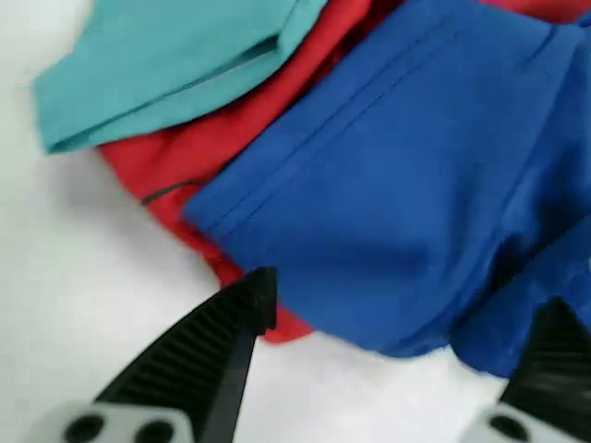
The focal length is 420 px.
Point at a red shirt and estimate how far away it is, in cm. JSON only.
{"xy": [186, 176], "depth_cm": 20.4}
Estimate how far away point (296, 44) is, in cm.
19.5
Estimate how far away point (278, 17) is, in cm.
19.3
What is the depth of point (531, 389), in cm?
8.2
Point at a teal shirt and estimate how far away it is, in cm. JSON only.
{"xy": [167, 65], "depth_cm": 19.7}
